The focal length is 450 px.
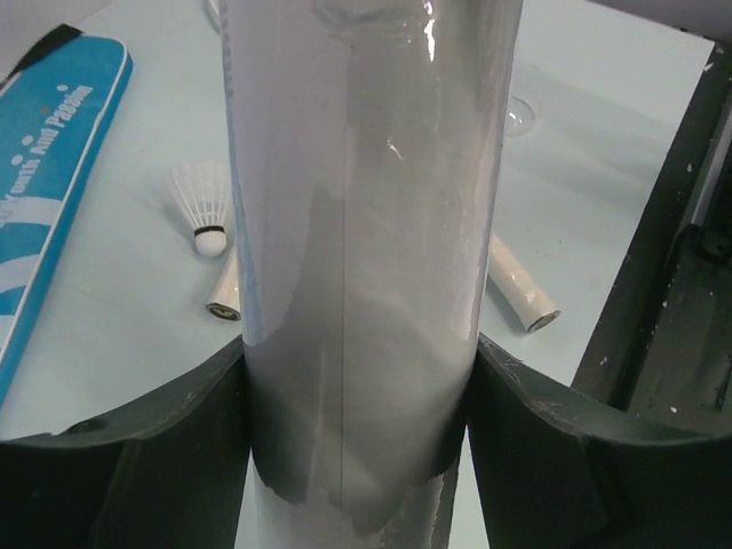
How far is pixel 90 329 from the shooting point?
36.7 cm

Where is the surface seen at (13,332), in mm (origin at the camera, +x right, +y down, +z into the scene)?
(-283, 43, 351)

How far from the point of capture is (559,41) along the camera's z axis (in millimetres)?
546

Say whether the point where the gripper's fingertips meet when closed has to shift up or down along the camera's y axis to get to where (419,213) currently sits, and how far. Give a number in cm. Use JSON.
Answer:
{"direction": "up", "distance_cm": 3.0}

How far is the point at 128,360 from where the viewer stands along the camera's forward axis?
13.96 inches

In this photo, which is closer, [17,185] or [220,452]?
[220,452]

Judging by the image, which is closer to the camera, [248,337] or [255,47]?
[255,47]

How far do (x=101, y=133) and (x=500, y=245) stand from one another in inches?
16.48

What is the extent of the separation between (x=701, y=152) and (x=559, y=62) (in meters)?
0.186

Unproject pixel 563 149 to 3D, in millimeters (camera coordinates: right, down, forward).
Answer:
(201, -134, 462)

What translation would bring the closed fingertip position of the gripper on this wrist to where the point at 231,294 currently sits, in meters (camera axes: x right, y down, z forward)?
(-0.109, -0.004, 0.209)

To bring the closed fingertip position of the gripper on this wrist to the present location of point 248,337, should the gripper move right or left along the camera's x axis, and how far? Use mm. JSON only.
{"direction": "left", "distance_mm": 28}

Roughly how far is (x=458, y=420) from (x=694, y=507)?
6.8cm

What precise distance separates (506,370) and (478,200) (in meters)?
0.040

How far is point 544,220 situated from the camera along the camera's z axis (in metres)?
0.420

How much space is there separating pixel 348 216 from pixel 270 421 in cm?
5.6

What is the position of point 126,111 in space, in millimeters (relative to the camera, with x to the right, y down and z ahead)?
(-268, -183, 487)

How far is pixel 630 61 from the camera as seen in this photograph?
531 millimetres

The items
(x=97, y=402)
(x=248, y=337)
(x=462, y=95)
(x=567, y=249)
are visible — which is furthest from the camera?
(x=567, y=249)

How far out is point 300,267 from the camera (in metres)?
0.090

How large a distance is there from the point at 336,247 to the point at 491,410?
56mm

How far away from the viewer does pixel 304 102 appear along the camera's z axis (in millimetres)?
80

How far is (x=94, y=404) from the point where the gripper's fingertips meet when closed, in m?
0.292

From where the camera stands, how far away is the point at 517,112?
488 mm

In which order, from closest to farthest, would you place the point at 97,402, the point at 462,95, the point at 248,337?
1. the point at 462,95
2. the point at 248,337
3. the point at 97,402

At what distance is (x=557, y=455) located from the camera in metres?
0.071

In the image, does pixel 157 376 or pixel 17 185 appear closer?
pixel 157 376
